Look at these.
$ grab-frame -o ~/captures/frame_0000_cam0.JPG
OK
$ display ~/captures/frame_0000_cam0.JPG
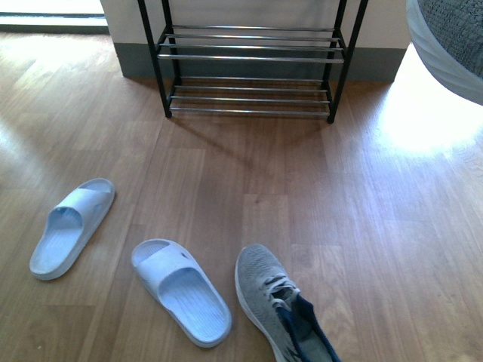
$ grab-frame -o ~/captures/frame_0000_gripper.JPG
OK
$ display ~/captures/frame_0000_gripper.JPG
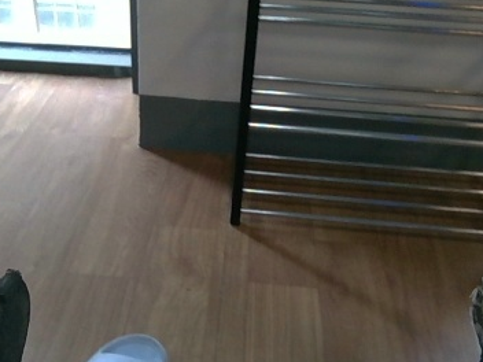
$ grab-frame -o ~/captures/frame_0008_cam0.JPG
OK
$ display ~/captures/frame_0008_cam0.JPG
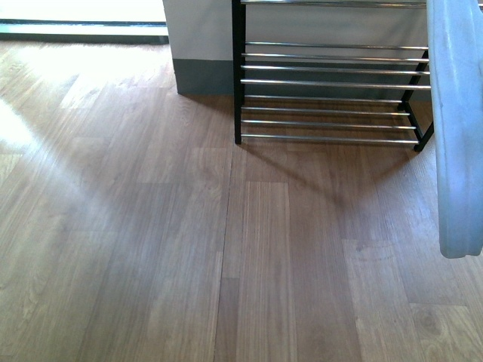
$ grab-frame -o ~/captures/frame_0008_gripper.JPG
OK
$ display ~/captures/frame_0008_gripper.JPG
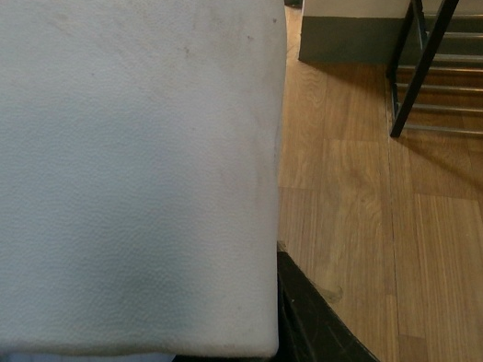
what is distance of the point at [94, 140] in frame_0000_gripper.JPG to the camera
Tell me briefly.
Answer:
The point at [94, 140] in frame_0000_gripper.JPG sits about 1075 mm away.
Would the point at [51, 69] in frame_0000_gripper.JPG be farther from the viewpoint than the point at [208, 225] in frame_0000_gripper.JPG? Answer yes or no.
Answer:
Yes.
